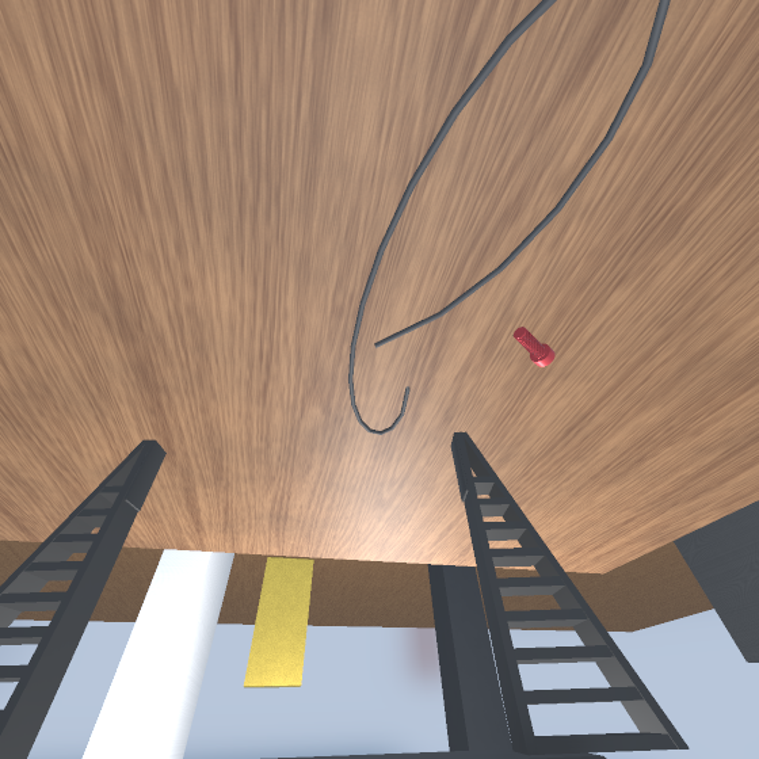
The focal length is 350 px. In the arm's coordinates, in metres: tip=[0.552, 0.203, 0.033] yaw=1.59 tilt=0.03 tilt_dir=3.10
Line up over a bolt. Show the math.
Bolt: at (536, 350)
Where the gripper would land: (328, 300)
Error right in the picture ≈ 0.115 m
Error up in the picture ≈ -0.030 m
Picture right, in the arm's axes = (cos(yaw), sin(yaw)) = (cos(1.59), sin(1.59)) = (-0.019, 1.000)
Picture up, in the arm's axes = (-sin(yaw), cos(yaw)) = (-1.000, -0.019)
Move = error right · picture right + error up · picture up = 0.115 · (-0.019, 1.000) + (-0.030) · (-1.000, -0.019) = (0.028, 0.116) m
New position = tip + move = (0.552, 0.203) + (0.028, 0.116) = (0.580, 0.319) m
Length of the move = √(0.028² + 0.116²) = 0.119 m
Lined up already (within 0.02 m)? 0.119 ≥ 0.02, so no
